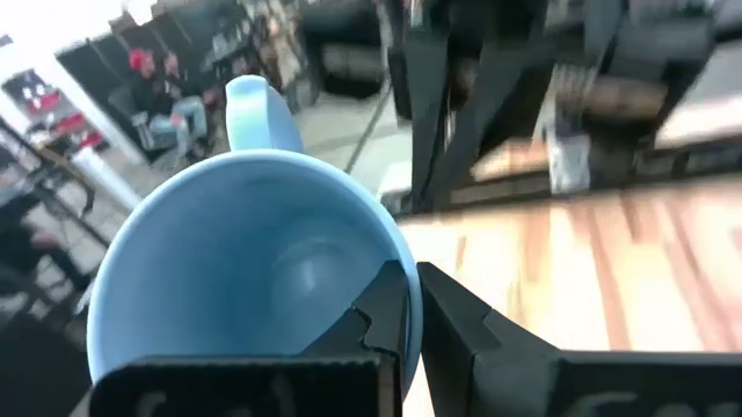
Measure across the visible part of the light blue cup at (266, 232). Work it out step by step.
Actual size ≈ 7.3 cm
Opposite edges: (122, 227), (403, 237)
Size in the image = sqrt((403 - 122)^2 + (237 - 227)^2) = 281 px
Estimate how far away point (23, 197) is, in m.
2.409
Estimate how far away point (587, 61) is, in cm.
16.5
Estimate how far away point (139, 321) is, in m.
0.104
